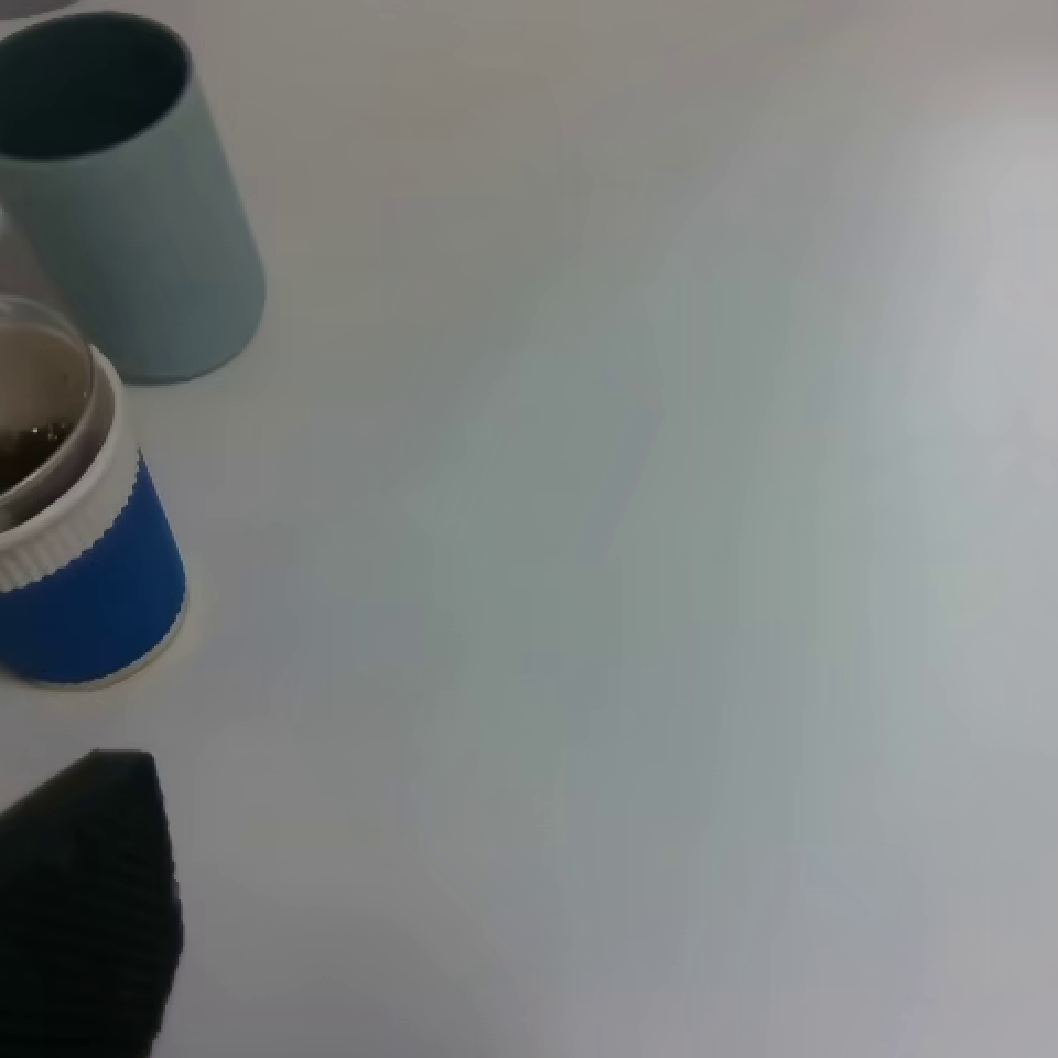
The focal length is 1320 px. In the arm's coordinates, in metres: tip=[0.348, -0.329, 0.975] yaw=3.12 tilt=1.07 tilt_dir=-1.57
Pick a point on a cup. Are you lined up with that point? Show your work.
Cup: pixel (67, 554)
Where the gripper would land if lowered straight down: below the picture
Error right in the picture ≈ -0.156 m
Error up in the picture ≈ 0.154 m
Picture right, in the arm's axes = (cos(yaw), sin(yaw)) = (cos(3.12), sin(3.12)) = (-1.000, 0.022)
Picture up, in the arm's axes = (-sin(yaw), cos(yaw)) = (-0.022, -1.000)
Move = error right × picture right + error up × picture up = -0.156 × (-1.000, 0.022) + 0.154 × (-0.022, -1.000) = (0.153, -0.157) m
Goal = tip + move = (0.348, -0.329) + (0.153, -0.157) = (0.501, -0.486) m
Length of the move = √(0.153² + (-0.157)²) = 0.219 m
Lined up (within 0.02 m)? 0.219 ≥ 0.02, so no
